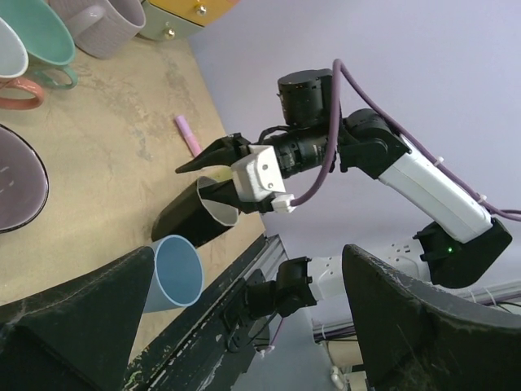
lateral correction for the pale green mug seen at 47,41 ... Left
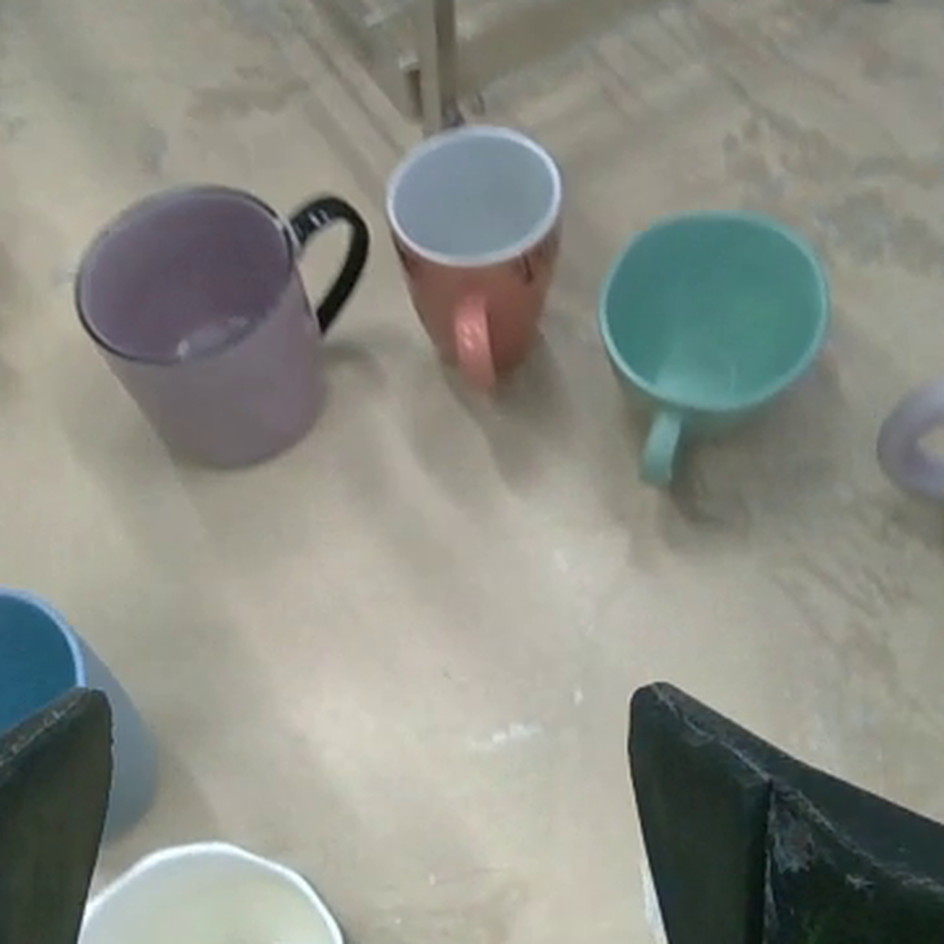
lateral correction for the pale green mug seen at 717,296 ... Right
